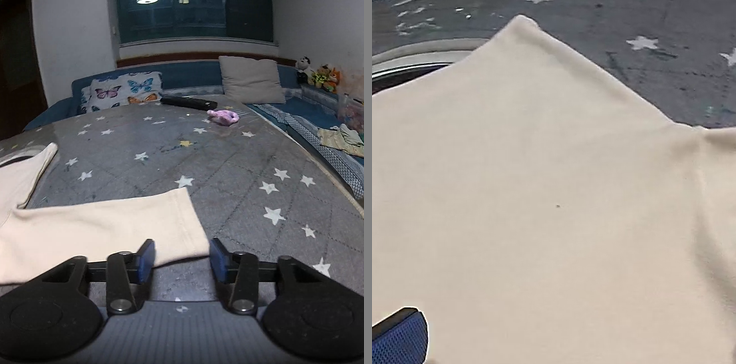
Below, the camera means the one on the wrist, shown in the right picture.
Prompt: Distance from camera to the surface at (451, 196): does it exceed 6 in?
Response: Yes.

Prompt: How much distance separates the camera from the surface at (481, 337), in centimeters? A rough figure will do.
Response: 18 cm.

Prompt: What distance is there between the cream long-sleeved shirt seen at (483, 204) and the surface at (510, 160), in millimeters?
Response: 32 mm.

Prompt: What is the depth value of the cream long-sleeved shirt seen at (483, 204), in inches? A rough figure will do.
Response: 9 in.

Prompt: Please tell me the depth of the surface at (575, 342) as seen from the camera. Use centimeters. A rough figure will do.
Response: 17 cm.

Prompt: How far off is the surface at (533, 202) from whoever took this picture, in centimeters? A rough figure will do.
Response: 23 cm.

